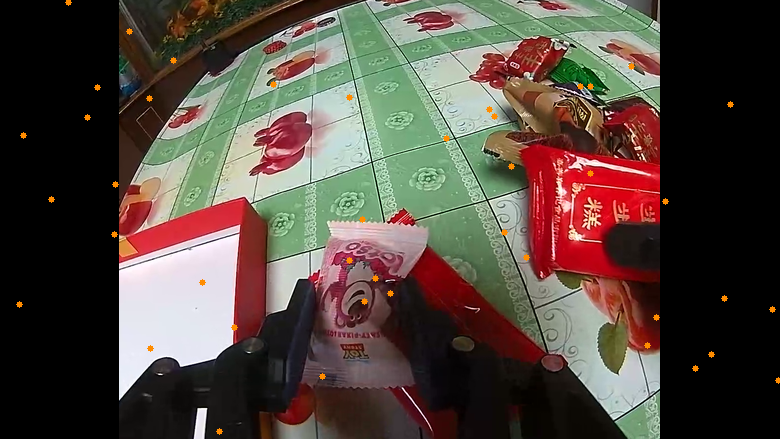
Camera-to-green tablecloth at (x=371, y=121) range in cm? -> 23.6 cm or so.
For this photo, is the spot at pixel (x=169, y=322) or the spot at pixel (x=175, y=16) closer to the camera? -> Should be the spot at pixel (x=169, y=322).
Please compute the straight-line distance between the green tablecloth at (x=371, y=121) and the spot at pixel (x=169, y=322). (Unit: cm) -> That's roughly 21.3 cm.
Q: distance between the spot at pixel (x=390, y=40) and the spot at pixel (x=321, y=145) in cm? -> About 21.1 cm apart.
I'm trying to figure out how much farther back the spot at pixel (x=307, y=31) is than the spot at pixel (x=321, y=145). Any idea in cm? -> It's 23.8 cm deeper.
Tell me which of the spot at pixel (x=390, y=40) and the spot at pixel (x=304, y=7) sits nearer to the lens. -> The spot at pixel (x=390, y=40), it seems.
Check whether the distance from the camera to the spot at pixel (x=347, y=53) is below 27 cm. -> No.
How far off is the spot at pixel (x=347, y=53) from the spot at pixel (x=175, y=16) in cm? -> I'd say 118.6 cm.
